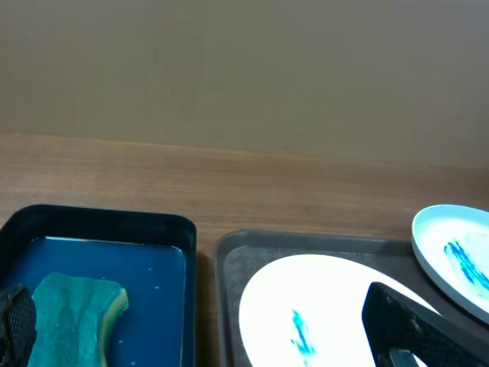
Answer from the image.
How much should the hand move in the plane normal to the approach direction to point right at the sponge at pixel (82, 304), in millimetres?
Left: 90 mm, then down: 122 mm.

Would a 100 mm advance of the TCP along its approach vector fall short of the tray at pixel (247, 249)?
Yes.

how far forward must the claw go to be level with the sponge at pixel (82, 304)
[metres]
About 0.116 m.

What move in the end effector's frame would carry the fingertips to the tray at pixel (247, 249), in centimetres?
Right: 5.3 cm, then down: 15.8 cm, then forward: 23.3 cm.

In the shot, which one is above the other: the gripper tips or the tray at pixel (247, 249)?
The tray at pixel (247, 249).

